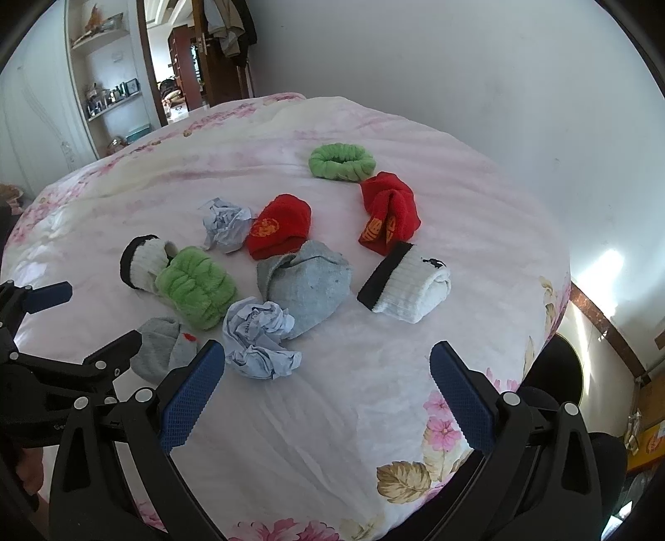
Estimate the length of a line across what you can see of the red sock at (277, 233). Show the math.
Actual span ≈ 7.9 cm
Edge pixels: (260, 259), (301, 200)
Apparent span = √((301 − 260)² + (259 − 200)²) = 72 px
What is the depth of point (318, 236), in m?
0.284
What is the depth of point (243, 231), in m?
0.265
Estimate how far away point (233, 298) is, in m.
0.222
